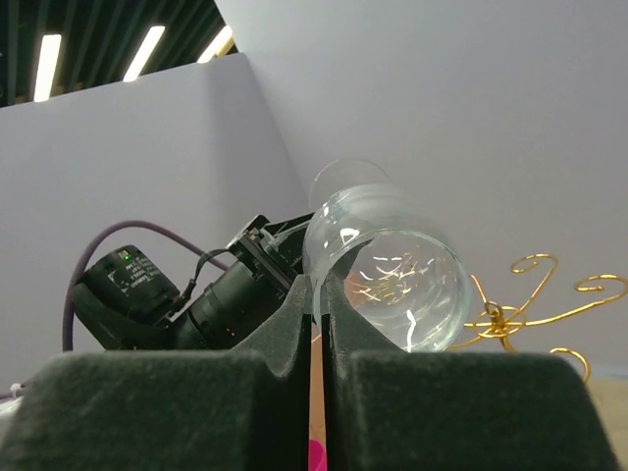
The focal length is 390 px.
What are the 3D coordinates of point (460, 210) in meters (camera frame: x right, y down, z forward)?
(0.289, -0.063, 0.794)

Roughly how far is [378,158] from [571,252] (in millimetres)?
431

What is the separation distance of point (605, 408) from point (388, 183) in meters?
0.58

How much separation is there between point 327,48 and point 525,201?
0.53 m

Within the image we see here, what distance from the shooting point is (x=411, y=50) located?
71.5 cm

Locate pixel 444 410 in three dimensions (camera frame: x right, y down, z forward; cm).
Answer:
(1.0, 1.4, 3.2)

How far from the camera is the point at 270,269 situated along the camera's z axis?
253 mm

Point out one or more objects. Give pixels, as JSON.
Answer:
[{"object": "wine glass", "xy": [388, 276]}]

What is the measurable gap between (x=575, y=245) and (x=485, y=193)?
17.9cm

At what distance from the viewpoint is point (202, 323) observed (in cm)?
27.3

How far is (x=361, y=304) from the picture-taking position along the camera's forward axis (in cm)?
16.3

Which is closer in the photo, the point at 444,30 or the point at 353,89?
the point at 444,30

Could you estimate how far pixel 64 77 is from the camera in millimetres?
3061

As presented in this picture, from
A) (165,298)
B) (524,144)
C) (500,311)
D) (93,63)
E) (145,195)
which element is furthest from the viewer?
(93,63)

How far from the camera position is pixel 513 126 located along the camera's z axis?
2.143 feet

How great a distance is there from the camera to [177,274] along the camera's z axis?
2.945ft

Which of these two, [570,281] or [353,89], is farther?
[353,89]

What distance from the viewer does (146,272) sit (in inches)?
11.10
